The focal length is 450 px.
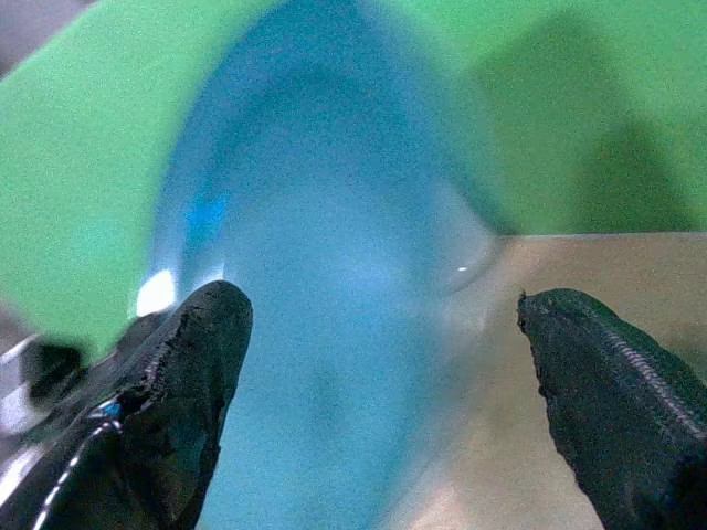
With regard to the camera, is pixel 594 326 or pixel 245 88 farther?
pixel 245 88

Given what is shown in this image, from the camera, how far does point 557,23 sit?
0.280 metres

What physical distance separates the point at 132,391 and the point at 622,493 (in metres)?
0.074

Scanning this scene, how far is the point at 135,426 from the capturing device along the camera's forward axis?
60mm

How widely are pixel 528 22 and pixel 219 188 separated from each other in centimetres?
23.0

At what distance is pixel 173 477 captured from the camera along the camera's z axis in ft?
0.221

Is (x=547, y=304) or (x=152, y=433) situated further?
(x=547, y=304)

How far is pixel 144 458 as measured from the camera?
61mm

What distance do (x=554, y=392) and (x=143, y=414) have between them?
74mm

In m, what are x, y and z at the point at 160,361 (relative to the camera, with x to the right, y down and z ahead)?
(-0.029, 0.015, 0.067)

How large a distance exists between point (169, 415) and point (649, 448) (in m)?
0.069

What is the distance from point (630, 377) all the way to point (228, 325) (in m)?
0.069

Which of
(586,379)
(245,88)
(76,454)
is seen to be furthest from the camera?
(245,88)

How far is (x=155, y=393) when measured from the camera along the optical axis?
6.4 centimetres

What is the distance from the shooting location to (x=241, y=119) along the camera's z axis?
0.208 metres

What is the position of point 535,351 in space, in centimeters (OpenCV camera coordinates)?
(4.0, 2.0, 9.7)

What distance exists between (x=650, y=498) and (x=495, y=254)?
1.410ft

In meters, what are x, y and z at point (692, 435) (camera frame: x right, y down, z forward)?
(0.044, 0.023, 0.058)

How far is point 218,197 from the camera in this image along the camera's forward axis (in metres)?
0.229

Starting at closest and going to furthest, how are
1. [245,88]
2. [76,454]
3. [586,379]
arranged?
[76,454]
[586,379]
[245,88]

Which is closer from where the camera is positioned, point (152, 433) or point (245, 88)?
point (152, 433)

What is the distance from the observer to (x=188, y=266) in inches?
9.53

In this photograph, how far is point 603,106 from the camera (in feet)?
0.977
